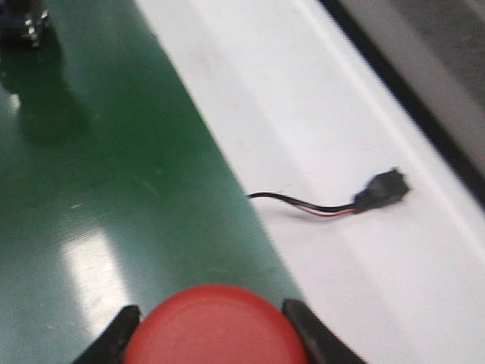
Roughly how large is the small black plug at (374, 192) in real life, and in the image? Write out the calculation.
Actual size ≈ 3.7 cm
Opposite edges: (353, 201), (404, 181)
Size in pixels = √((404 - 353)² + (201 - 181)²) = 55 px
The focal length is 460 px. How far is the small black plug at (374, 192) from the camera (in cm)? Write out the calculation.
Depth = focal length × actual size / size in pixels = 460 × 3.7 / 55 = 30.9 cm
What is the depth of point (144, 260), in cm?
21.0
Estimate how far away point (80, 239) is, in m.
0.213
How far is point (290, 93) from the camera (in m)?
0.356
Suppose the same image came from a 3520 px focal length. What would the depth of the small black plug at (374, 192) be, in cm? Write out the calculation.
Depth = focal length × actual size / size in pixels = 3520 × 3.7 / 55 = 236.8 cm
